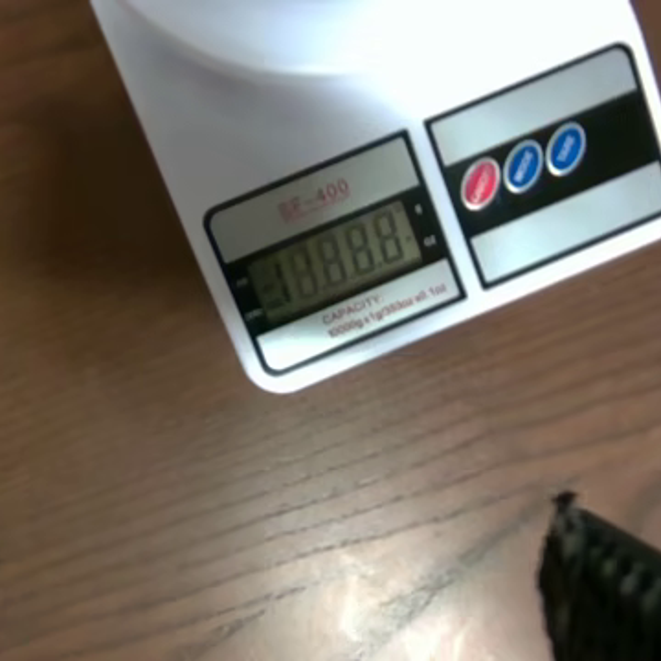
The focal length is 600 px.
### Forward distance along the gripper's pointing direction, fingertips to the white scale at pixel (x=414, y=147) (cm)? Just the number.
11.6

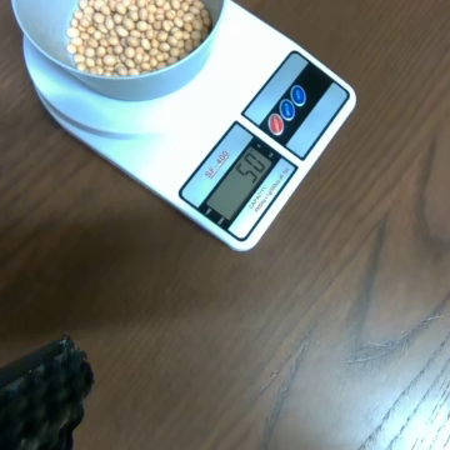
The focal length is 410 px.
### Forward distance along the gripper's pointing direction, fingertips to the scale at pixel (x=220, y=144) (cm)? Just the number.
20.5

